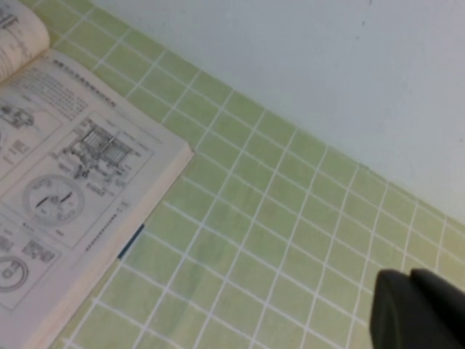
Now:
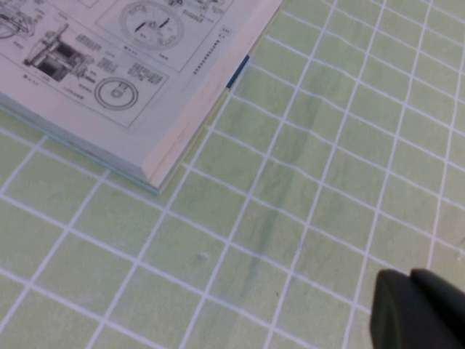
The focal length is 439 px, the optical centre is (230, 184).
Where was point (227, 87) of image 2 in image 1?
[118, 257]
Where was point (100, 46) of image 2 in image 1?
[0, 224]
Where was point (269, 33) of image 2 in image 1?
[167, 200]
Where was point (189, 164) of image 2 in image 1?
[68, 339]
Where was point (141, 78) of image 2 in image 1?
[34, 257]
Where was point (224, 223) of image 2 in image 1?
out of view
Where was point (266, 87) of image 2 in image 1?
[155, 255]
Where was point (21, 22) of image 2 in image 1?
out of view
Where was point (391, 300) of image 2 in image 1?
on the gripper
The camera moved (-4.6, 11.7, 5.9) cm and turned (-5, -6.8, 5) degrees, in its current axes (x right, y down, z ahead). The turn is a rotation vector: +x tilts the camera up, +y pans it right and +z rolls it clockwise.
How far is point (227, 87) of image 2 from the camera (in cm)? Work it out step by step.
In image 1: (118, 257)
Lens distortion: small
Without the rotation = (118, 257) rotated by (5, 6.8, -5) degrees = (178, 224)
Shift in y = 224 - 87 = 137 px
Pixels from centre = 224 - 184 = 40 px
Depth = (focal length × move down - pixels from centre × move ahead) / shift = (439 × 11.7 - 40 × 5.9) / 137 = (5136.3 - 236) / 137 = 4900.3 / 137 = 35.8 cm
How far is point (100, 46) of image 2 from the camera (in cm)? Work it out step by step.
In image 1: (0, 224)
Lens distortion: small
Without the rotation = (0, 224) rotated by (5, 6.8, -5) degrees = (66, 201)
Shift in y = 201 - 46 = 155 px
Pixels from centre = 201 - 184 = 17 px
Depth = (focal length × move down - pixels from centre × move ahead) / shift = (439 × 11.7 - 17 × 5.9) / 155 = (5136.3 - 100.3) / 155 = 5036 / 155 = 32.5 cm
